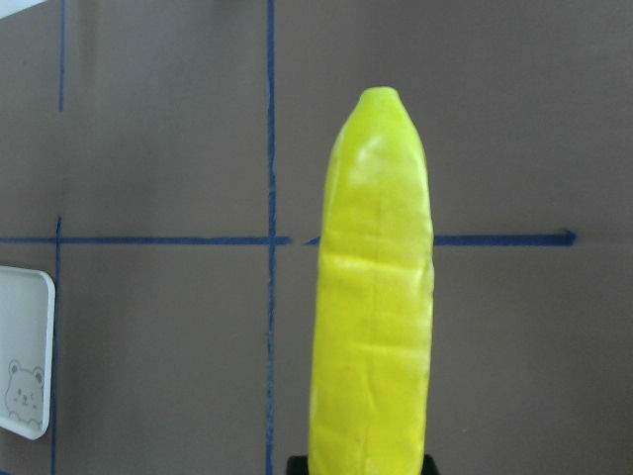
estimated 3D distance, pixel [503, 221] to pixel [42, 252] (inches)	27
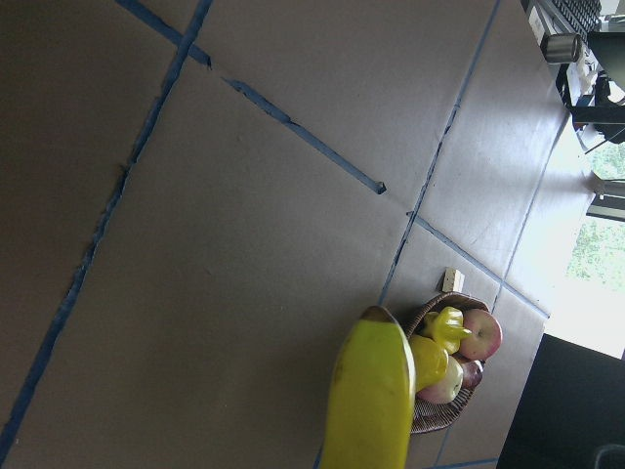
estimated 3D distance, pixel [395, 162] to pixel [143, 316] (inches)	14
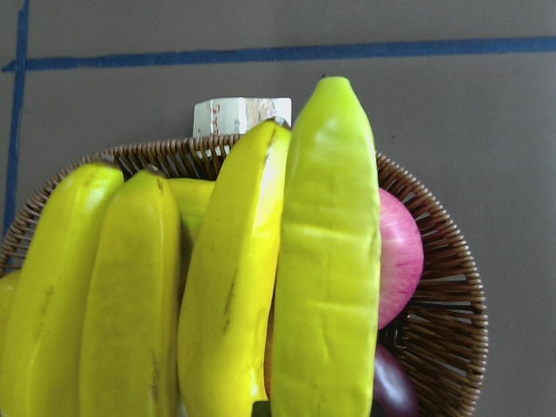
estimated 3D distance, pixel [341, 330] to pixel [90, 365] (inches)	5
